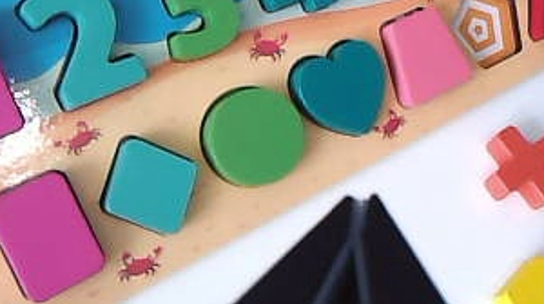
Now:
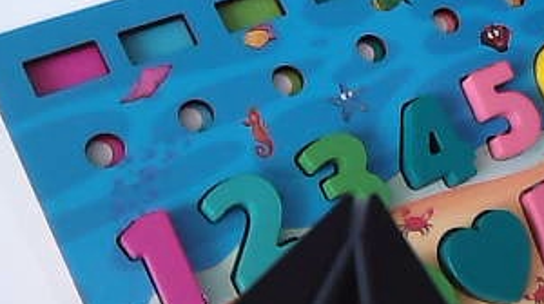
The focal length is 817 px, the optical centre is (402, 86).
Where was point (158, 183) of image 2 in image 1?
out of view
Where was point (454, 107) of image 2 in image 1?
out of view
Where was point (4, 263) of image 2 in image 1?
out of view
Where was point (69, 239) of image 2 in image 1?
out of view
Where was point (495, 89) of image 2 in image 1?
out of view
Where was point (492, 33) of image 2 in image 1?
out of view
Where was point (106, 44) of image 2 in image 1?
out of view
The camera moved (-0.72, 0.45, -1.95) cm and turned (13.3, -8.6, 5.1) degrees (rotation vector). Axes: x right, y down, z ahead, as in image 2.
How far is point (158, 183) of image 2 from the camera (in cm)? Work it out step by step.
In image 1: out of view, so can't triangulate
Depth ≈ 28.5 cm
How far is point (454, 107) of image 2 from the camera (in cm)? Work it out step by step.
In image 1: out of view, so can't triangulate
Depth ≈ 33.6 cm
